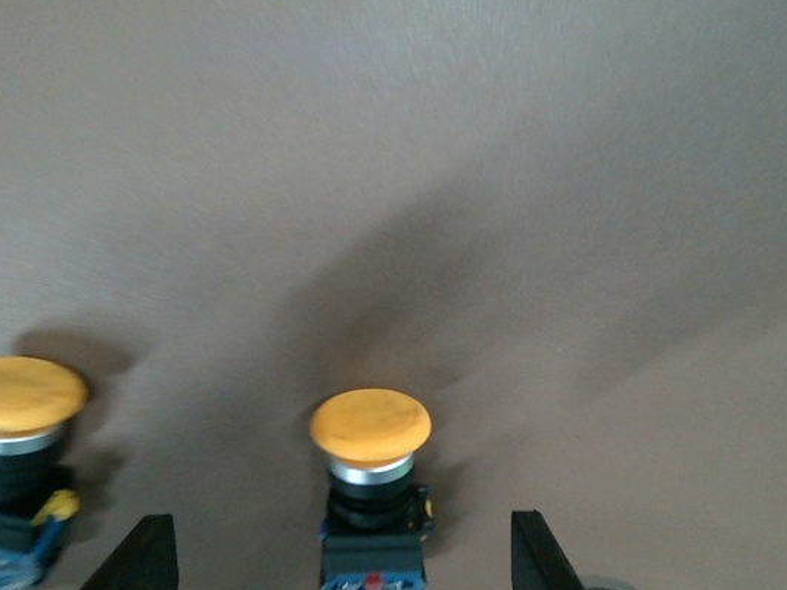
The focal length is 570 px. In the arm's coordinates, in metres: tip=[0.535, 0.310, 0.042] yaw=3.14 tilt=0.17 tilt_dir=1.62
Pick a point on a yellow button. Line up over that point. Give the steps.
Yellow button: pixel (367, 427)
Going straight down, the gripper lands at: (347, 483)
Offset right in the image ≈ 0.007 m
Offset up in the image ≈ 0.019 m
Image right, in the arm's axes = (cos(yaw), sin(yaw)) = (cos(3.14), sin(3.14)) = (-1.000, 0.002)
Image up, in the arm's axes = (-sin(yaw), cos(yaw)) = (-0.002, -1.000)
Move = offset right · image right + offset up · image up = 0.007 · (-1.000, 0.002) + 0.019 · (-0.002, -1.000) = (-0.007, -0.019) m
Target = tip + move = (0.535, 0.310) + (-0.007, -0.019) = (0.528, 0.291) m
Length of the move = √((-0.007)² + (-0.019)²) = 0.02025 m
Already lined up (within 0.02 m)? 0.02025 ≥ 0.02, so no
